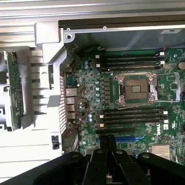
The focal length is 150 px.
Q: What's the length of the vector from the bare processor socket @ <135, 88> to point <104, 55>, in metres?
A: 0.107 metres.
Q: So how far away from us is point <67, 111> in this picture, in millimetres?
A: 336 millimetres.
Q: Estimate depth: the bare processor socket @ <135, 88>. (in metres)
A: 0.356 metres.
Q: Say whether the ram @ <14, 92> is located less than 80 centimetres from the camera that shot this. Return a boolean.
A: True
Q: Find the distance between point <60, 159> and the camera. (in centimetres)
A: 9.6 centimetres.
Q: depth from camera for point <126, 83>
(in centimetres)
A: 35.7 centimetres.
